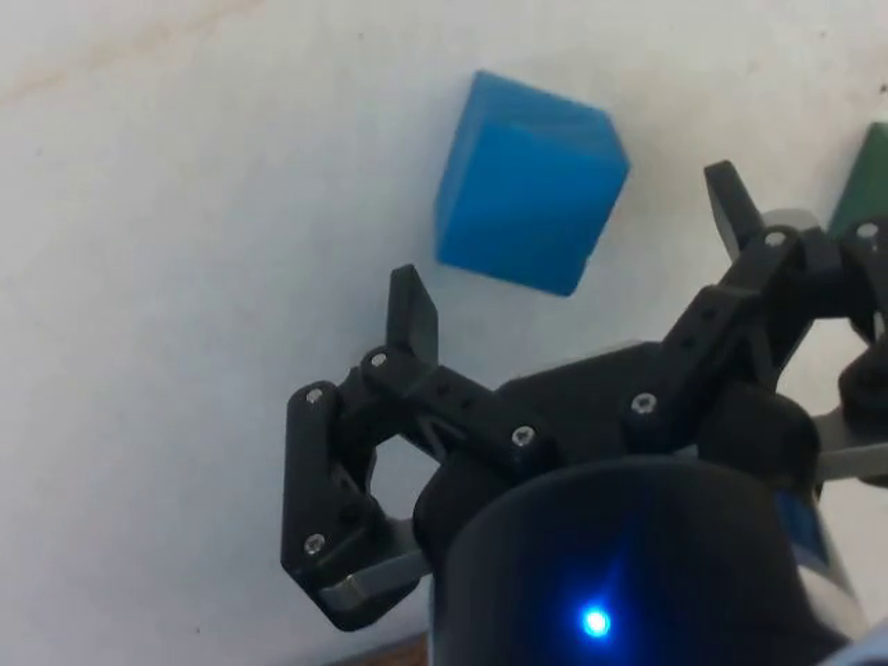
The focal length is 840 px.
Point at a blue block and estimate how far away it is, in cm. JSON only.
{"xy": [537, 167], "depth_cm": 25.5}
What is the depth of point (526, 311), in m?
0.345
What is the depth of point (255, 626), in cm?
45.5
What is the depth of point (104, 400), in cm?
36.9
